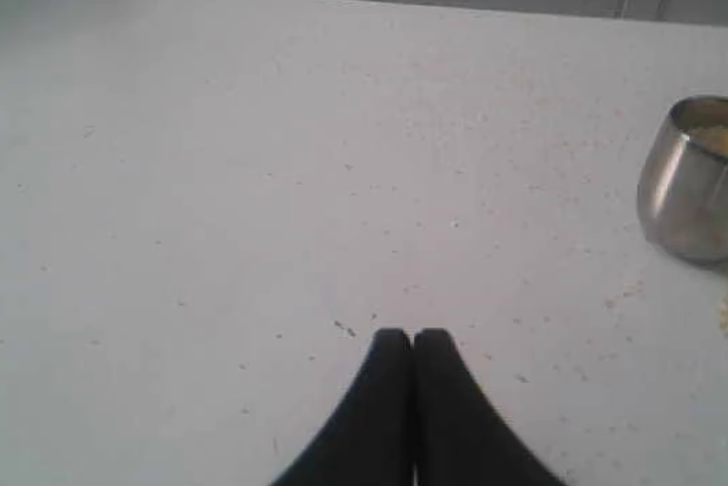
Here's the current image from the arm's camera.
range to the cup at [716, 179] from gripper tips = 29 centimeters
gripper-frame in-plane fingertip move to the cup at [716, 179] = 16 centimeters to the right, 4 centimeters down
